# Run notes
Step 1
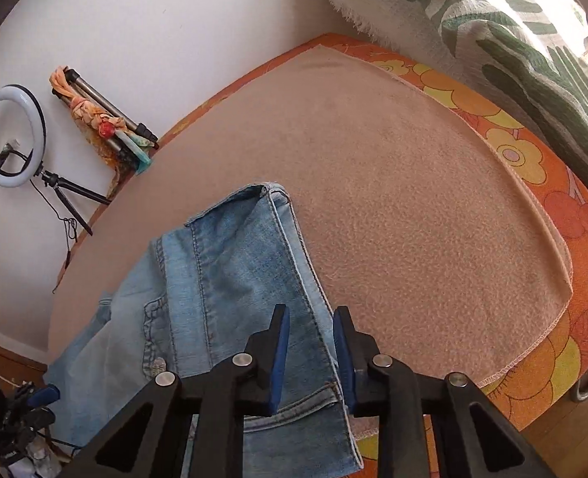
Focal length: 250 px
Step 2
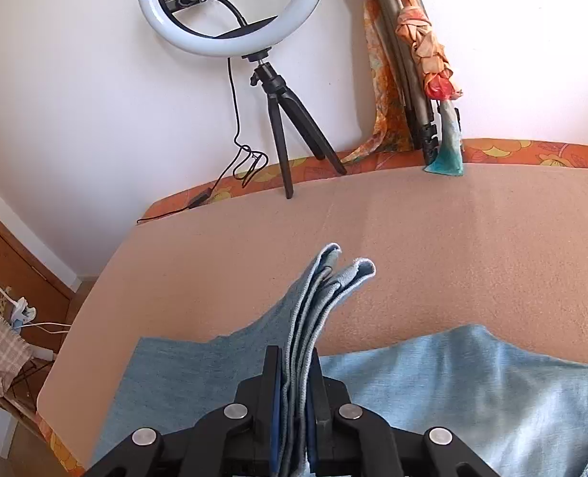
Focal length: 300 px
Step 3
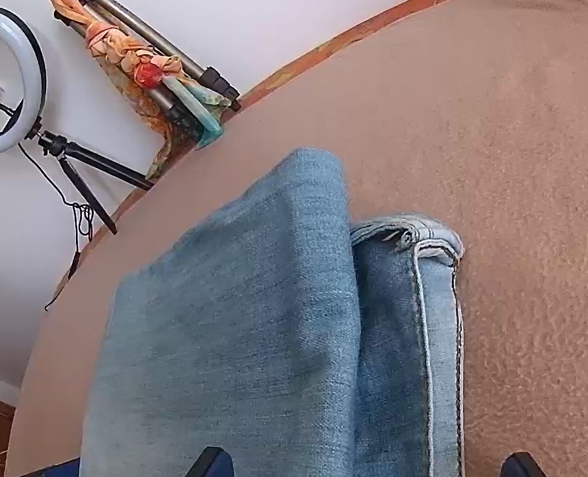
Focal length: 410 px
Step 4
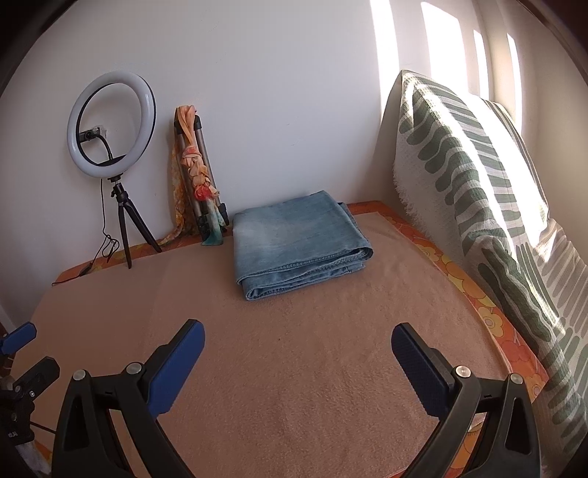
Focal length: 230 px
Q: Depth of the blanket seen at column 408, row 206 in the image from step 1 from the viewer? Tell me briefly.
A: Around 16.2 centimetres.
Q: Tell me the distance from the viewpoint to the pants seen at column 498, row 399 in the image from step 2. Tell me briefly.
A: Approximately 14.2 centimetres.
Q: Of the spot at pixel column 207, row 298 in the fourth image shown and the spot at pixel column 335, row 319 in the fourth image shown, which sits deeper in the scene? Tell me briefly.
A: The spot at pixel column 207, row 298 in the fourth image shown lies farther out.
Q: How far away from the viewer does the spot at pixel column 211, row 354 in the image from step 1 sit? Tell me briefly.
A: 15.4 centimetres or so.
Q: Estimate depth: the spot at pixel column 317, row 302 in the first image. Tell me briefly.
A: Somewhere near 15.2 centimetres.
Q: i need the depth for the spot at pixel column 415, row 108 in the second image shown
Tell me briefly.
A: 33.5 centimetres from the camera.
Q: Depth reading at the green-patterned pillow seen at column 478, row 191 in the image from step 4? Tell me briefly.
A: 34.9 centimetres or so.
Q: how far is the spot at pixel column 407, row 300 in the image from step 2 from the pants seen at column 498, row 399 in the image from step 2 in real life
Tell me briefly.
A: Around 13.0 centimetres, point to point.
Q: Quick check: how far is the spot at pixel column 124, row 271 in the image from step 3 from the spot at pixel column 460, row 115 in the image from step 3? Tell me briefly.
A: It comes to 39.2 centimetres.
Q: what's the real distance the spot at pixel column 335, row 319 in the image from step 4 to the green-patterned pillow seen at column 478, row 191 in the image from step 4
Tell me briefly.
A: Just about 40.0 centimetres.
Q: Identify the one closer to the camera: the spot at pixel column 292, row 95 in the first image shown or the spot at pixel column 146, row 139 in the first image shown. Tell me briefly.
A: The spot at pixel column 292, row 95 in the first image shown sits closer.
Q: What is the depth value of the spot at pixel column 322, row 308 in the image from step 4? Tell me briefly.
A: 32.6 centimetres or so.
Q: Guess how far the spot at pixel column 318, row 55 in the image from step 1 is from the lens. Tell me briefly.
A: It's roughly 34.3 centimetres from the lens.
